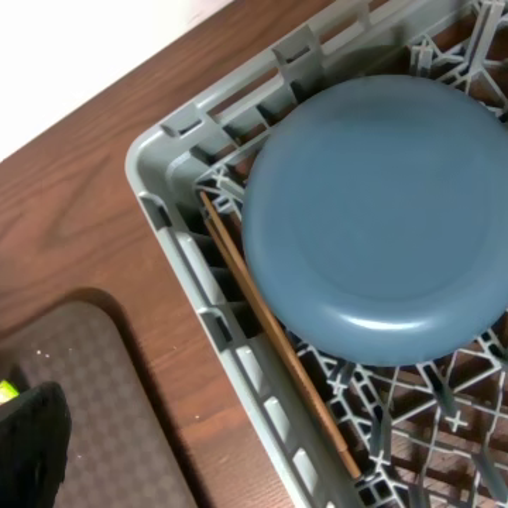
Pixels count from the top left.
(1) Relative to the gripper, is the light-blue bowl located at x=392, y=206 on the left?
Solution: No.
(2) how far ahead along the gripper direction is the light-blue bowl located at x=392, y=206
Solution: 18.7 cm.
